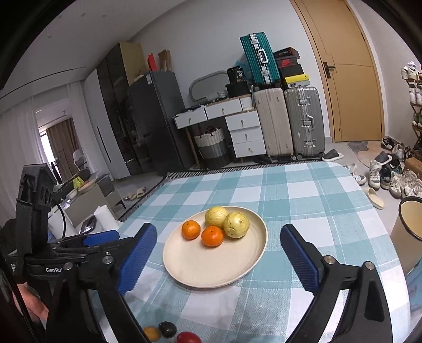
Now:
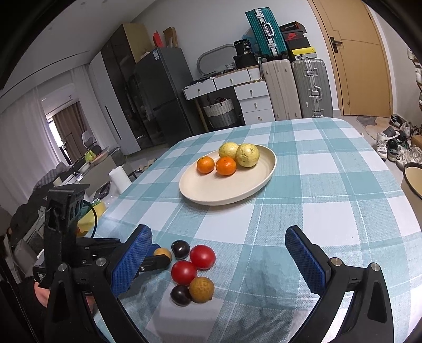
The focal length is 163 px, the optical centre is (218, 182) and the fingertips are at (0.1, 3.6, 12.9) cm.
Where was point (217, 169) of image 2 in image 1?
[203, 239]
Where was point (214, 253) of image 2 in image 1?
[199, 339]
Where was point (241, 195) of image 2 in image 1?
[227, 278]
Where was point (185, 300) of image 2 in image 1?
out of view
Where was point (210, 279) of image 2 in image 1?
out of view
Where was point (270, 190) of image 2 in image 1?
[258, 269]
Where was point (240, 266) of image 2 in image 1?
out of view
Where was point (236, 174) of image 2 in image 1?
[223, 245]
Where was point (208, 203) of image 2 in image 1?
[191, 285]
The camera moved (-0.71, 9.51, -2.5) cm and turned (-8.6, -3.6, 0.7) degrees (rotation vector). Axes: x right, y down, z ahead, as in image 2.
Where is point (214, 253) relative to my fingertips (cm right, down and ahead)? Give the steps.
Same point in image 1: (199, 339)
Lens distortion: too large to triangulate
Depth: about 19.0 cm
Right of the camera: about -0.6 cm
Down from the camera: about 8.9 cm
From the fingertips = (right, down, depth) - fingertips = (-0.6, 8.9, 19.0) - (0.1, 3.6, 12.9) = (-0.7, 5.3, 6.1) cm
Between the fingers? no
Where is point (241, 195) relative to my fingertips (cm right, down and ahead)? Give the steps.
Same point in image 1: (227, 278)
Lens distortion: too large to triangulate
Depth: about 25.2 cm
Right of the camera = (x - centre x) * depth / focal length = (241 - 218) * 25.2 / 163 = 3.6 cm
Down from the camera = (y - centre y) * depth / focal length = (195 - 182) * 25.2 / 163 = 2.0 cm
From the fingertips = (right, down, depth) - fingertips = (3.6, 2.0, 25.2) - (0.1, 3.6, 12.9) = (3.5, -1.6, 12.3) cm
Between the fingers? no
